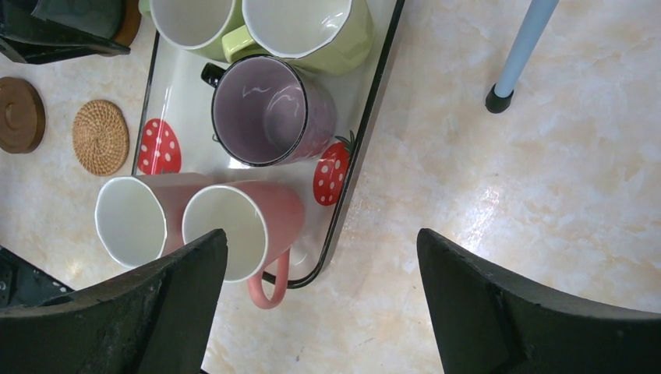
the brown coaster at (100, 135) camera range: 43.9 centimetres
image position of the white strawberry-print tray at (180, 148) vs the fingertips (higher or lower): Higher
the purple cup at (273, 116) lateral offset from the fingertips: 5.5 centimetres left
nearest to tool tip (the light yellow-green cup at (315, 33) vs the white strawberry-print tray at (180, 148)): The light yellow-green cup
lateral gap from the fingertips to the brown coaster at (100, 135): 29.9 centimetres left
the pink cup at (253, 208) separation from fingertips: 14.6 centimetres
